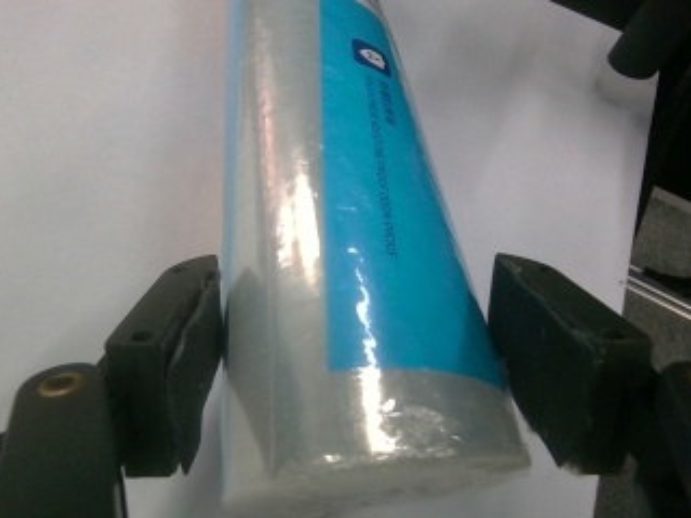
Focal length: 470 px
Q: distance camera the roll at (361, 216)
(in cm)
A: roughly 8.2 cm
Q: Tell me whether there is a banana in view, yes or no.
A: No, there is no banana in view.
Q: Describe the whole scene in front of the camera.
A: A shiny, clear-wrapped roll with a bright blue label lies on a white surface between two black gripper fingers. The label has a small dark blue logo and some printed text. At the right edge, past the white surface, there are some dark objects and a grey floor area.
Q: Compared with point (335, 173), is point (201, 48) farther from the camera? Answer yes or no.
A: yes
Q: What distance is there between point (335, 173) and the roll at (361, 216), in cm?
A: roughly 1.1 cm
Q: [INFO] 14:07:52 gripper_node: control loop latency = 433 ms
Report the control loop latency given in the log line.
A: The control loop latency is 433 ms.
